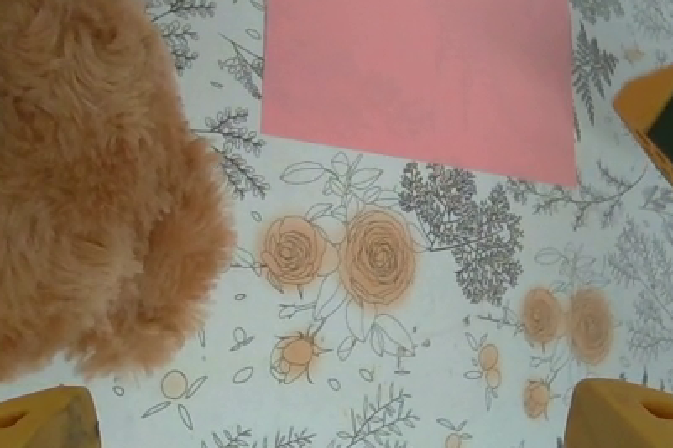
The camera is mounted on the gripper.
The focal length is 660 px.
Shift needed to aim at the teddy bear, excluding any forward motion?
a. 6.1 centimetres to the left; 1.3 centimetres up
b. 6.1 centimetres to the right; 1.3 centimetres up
a. 6.1 centimetres to the left; 1.3 centimetres up

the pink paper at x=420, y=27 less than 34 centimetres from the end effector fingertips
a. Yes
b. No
a. Yes

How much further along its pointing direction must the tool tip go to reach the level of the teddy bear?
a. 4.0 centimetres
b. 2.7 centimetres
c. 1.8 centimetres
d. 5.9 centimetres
a. 4.0 centimetres

